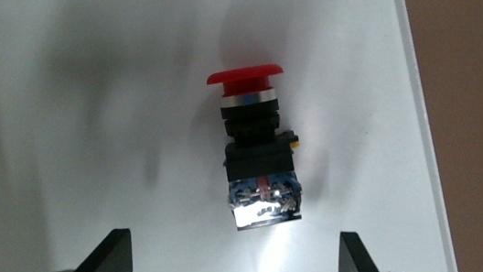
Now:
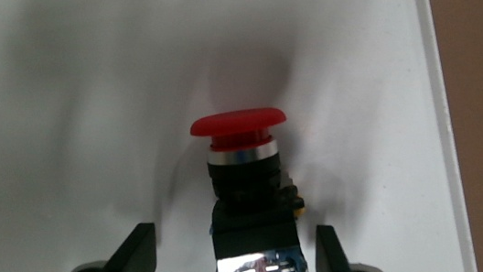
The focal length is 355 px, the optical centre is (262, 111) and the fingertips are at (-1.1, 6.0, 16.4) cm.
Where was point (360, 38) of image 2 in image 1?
[344, 9]
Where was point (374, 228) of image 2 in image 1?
[358, 168]
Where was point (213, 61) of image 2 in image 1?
[222, 29]
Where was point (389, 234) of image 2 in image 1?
[371, 173]
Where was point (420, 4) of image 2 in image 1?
out of view
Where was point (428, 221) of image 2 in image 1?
[404, 161]
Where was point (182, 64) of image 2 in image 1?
[196, 32]
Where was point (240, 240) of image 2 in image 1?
[247, 167]
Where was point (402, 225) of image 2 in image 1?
[382, 165]
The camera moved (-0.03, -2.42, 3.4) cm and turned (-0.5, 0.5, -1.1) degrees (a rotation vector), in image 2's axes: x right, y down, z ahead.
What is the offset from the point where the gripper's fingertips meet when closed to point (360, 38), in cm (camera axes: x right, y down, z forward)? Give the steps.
Same point in image 1: (344, 9)
Lens distortion: small
With the camera's turn undone = (344, 9) rotated by (0.5, -0.5, 1.1) degrees = (343, 7)
Parallax in y = 7 - 38 = -31 px
Pixels from centre = 7 - 111 = -104 px
Depth = (focal length × move down - pixels from centre × move ahead) / parallax = (355 × (-2.42) - (-104) × 3.4) / (-31) = (-859.1 - (-353.6)) / (-31) = -505.5 / (-31) = 16.3 cm
Right of the camera = (x - centre x) × depth / focal length = (360 - 262) × 16.3 / 355 = 4.5 cm
Down from the camera = (y - centre y) × depth / focal length = (38 - 111) × 16.3 / 355 = -3.4 cm
From the fingertips = (right, down, depth) - fingertips = (4.5, -3.4, 16.3) - (-1.1, 6.0, 16.4) = (5.6, -9.4, -0.1) cm
Between the fingers? no
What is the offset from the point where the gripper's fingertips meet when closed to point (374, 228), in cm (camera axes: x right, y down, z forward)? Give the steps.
Same point in image 1: (358, 168)
Lens distortion: small
With the camera's turn undone = (358, 168) rotated by (0.5, -0.5, 1.1) degrees = (353, 166)
Parallax in y = 166 - 228 = -62 px
Pixels from centre = 166 - 111 = 55 px
Depth = (focal length × move down - pixels from centre × move ahead) / parallax = (355 × (-2.42) - 55 × 3.4) / (-62) = (-859.1 - 187) / (-62) = -1046.1 / (-62) = 16.9 cm
Right of the camera = (x - centre x) × depth / focal length = (374 - 262) × 16.9 / 355 = 5.3 cm
Down from the camera = (y - centre y) × depth / focal length = (228 - 111) × 16.9 / 355 = 5.6 cm
From the fingertips = (right, down, depth) - fingertips = (5.3, 5.6, 16.9) - (-1.1, 6.0, 16.4) = (6.4, -0.4, 0.5) cm
Between the fingers? no
